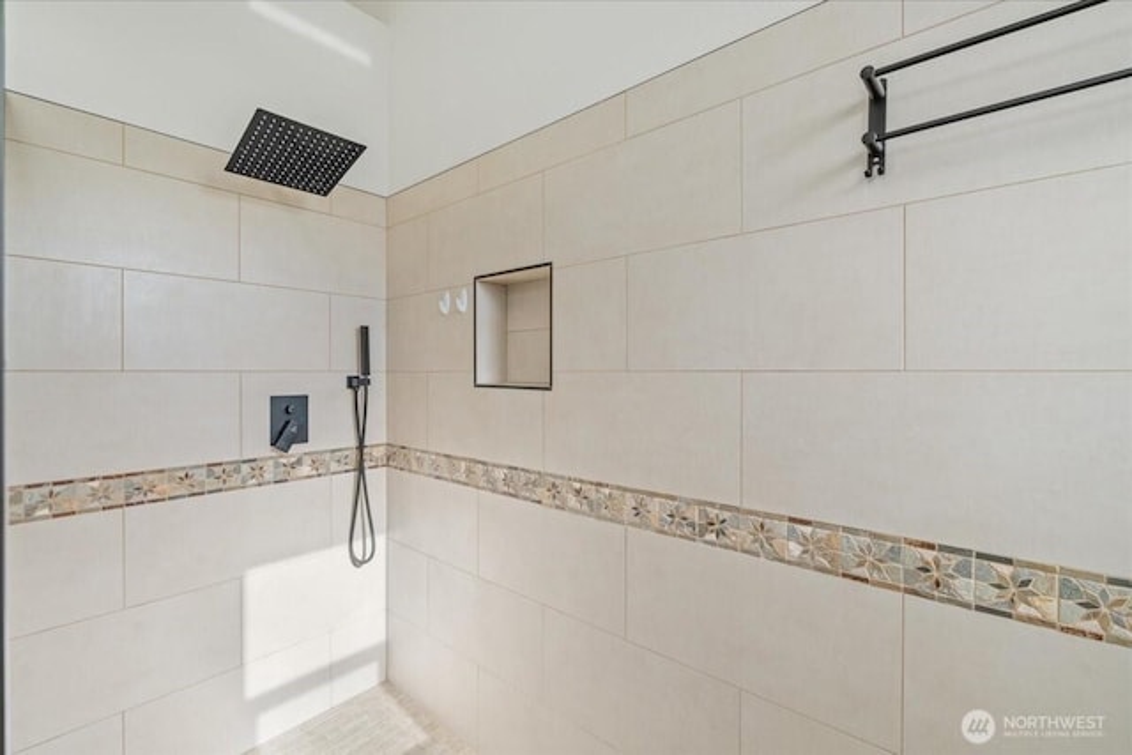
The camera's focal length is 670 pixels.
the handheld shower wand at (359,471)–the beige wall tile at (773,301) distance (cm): 143.1
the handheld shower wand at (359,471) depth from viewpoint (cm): 215.4
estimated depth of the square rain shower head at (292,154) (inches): 67.3
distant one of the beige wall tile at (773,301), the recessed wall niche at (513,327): recessed wall niche
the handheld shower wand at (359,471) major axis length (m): 0.777
